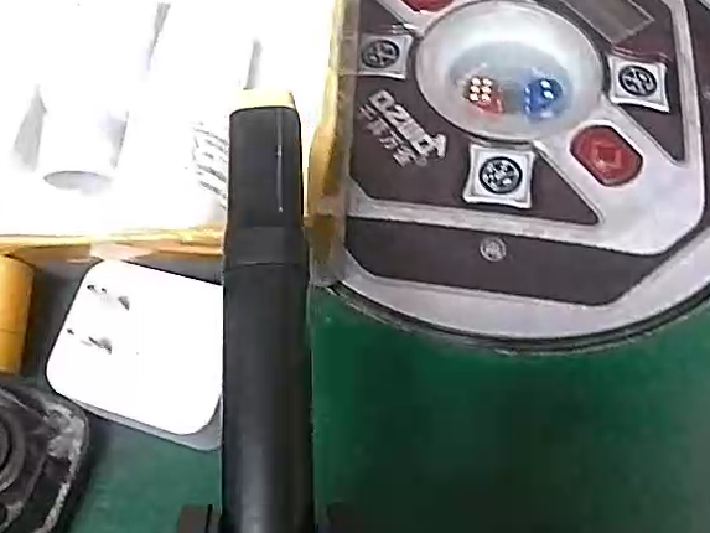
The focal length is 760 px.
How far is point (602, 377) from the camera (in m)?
0.190
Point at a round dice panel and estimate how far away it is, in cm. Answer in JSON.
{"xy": [548, 102], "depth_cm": 22.4}
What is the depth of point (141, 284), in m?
0.200
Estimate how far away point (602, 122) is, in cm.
21.7
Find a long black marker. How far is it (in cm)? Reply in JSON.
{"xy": [265, 436], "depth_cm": 11.8}
